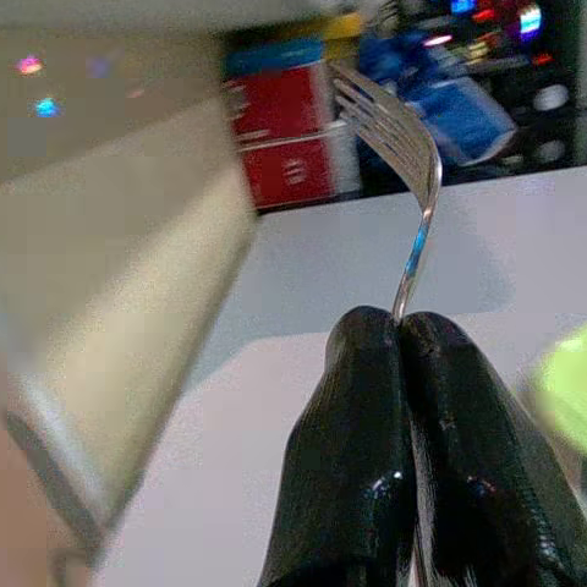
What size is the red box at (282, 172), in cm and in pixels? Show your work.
Actual size ≈ 13.7 cm
Endpoints: (247, 177), (329, 166)
Size in the image = √((329 - 247)² + (177 - 166)²) = 83 px
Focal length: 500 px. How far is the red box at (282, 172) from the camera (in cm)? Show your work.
Depth = focal length · actual size / size in the image = 500 · 13.7 / 83 = 82.5 cm
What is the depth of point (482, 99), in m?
0.858
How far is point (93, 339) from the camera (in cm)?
37.5
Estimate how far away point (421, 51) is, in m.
0.842
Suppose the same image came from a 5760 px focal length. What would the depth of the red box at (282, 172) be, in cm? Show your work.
Depth = focal length · actual size / size in the image = 5760 · 13.7 / 83 = 950.7 cm
